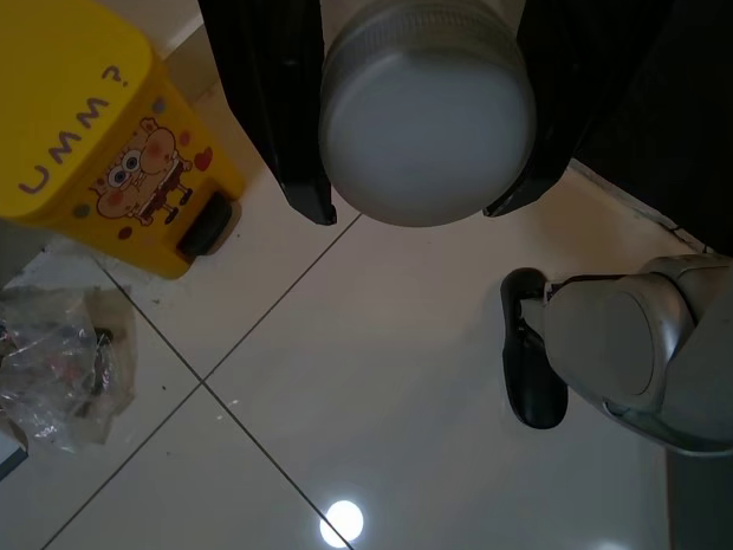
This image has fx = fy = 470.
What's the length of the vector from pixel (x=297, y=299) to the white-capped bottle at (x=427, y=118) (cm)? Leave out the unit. 58.5
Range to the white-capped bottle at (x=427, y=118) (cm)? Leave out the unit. 7.3
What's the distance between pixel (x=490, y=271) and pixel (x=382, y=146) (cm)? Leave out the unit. 57.4
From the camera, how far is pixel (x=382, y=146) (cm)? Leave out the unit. 7.6
